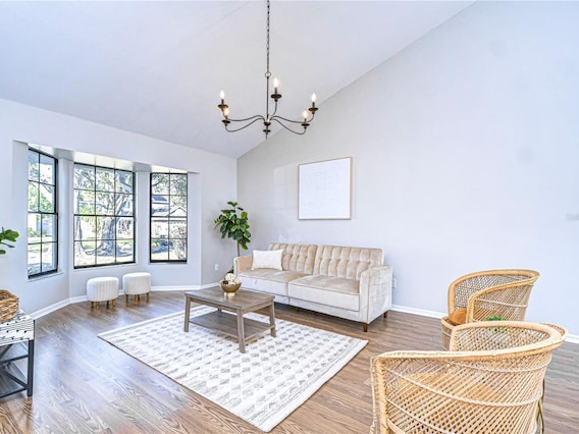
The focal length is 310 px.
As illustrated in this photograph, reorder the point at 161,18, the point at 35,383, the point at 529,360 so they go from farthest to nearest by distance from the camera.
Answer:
the point at 161,18, the point at 35,383, the point at 529,360

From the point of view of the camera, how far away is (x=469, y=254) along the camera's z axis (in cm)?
402

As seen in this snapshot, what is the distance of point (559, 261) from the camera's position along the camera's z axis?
139 inches

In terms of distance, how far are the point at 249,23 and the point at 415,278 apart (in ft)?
12.8

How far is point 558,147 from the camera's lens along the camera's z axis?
11.6ft

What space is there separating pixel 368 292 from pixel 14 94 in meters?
4.62

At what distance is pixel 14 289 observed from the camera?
351 centimetres

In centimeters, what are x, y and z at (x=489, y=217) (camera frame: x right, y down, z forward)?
(246, 1, 390)

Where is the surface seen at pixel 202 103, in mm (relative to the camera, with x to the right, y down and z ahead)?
(-1308, -1696, 4528)

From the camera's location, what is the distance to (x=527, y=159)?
3.69 meters

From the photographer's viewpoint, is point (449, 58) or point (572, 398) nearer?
point (572, 398)

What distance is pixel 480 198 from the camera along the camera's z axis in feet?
13.0

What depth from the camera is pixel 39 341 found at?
10.1 ft

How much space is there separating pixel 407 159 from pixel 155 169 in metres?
4.14

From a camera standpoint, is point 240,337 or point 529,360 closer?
point 529,360

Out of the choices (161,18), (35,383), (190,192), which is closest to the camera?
(35,383)

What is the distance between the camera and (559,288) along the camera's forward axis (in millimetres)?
3548

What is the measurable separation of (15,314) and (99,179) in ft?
11.0

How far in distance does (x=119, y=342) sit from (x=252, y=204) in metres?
3.60

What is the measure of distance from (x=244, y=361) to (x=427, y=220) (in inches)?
120

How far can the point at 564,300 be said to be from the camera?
353 cm

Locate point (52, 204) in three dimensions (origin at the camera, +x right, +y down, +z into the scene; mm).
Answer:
(-3539, -190, 4423)

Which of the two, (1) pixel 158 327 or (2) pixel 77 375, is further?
(1) pixel 158 327
